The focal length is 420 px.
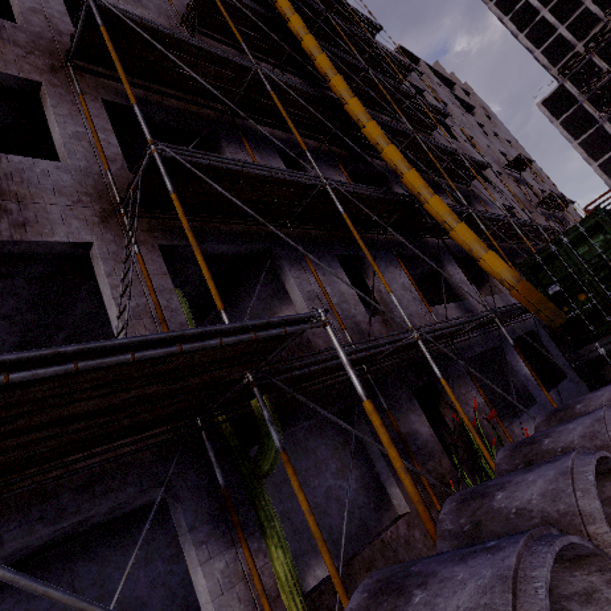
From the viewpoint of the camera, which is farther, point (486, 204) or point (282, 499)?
point (486, 204)

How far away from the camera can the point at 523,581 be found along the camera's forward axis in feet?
6.04

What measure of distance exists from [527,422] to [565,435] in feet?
32.3

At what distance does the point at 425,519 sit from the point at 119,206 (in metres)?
6.86

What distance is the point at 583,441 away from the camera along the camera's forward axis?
3.67m

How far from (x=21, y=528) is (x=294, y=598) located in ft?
11.4

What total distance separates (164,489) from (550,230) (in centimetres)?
2501

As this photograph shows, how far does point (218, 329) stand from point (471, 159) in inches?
796

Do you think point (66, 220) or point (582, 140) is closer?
point (66, 220)

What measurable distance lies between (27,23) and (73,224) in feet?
18.4

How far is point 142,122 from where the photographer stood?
683cm

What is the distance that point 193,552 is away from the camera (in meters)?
5.61

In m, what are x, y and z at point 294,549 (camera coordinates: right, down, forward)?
(-0.24, 6.16, 11.08)

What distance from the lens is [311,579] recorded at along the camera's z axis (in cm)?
1071

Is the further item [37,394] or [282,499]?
[282,499]

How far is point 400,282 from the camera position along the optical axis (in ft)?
41.4

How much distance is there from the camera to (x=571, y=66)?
52987 millimetres

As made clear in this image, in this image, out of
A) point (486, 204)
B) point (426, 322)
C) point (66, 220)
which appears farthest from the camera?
point (486, 204)

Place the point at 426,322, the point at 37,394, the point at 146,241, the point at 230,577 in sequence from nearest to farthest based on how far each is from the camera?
the point at 37,394 → the point at 230,577 → the point at 146,241 → the point at 426,322

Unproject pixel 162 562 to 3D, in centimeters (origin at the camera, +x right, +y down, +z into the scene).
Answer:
(-398, 719, 1251)

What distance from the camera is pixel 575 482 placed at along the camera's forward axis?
2728 mm

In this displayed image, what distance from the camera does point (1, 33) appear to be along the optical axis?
860cm

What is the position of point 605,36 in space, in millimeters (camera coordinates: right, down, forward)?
(38136, -34250, 50131)
